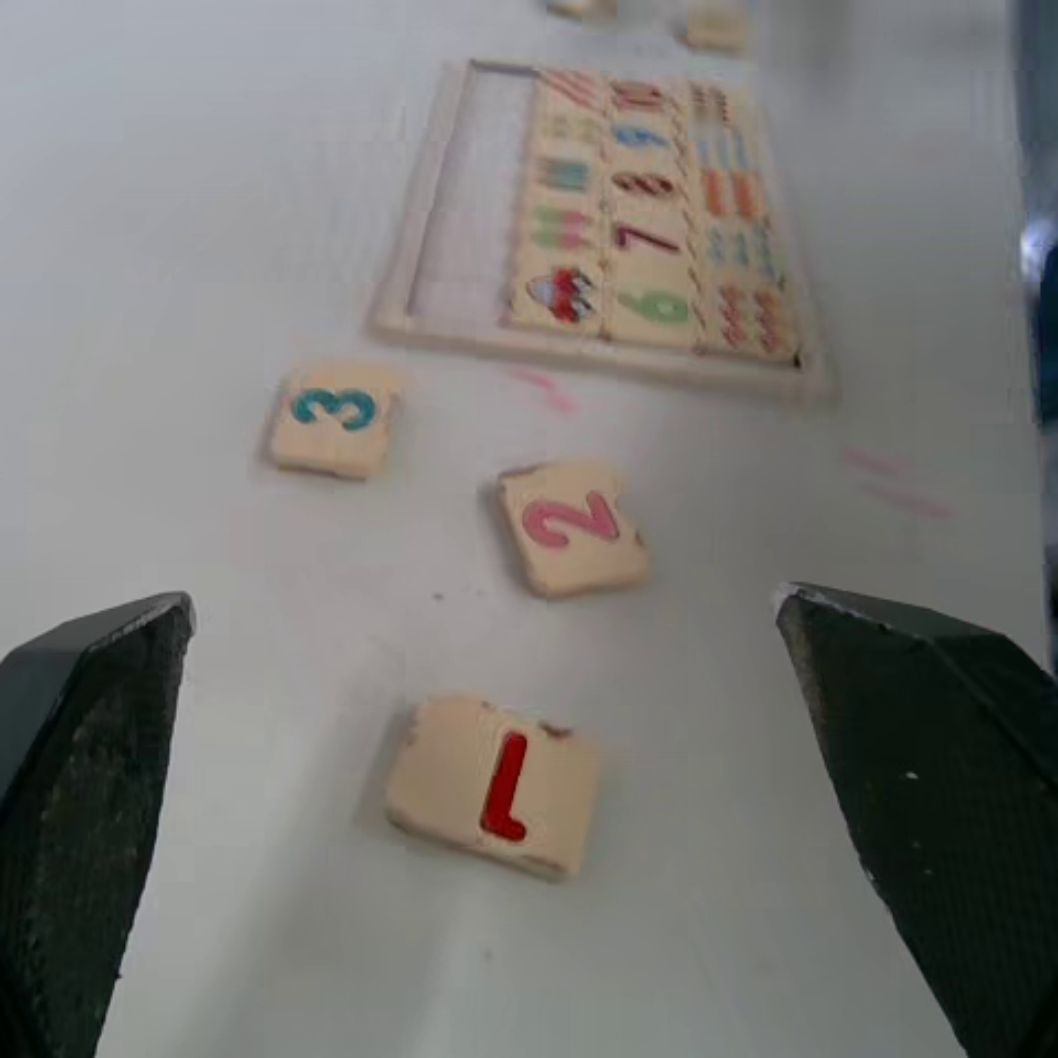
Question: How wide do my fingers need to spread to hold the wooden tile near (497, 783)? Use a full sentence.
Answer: The width across the wooden tile near (497, 783) works out to 3.6 cm.

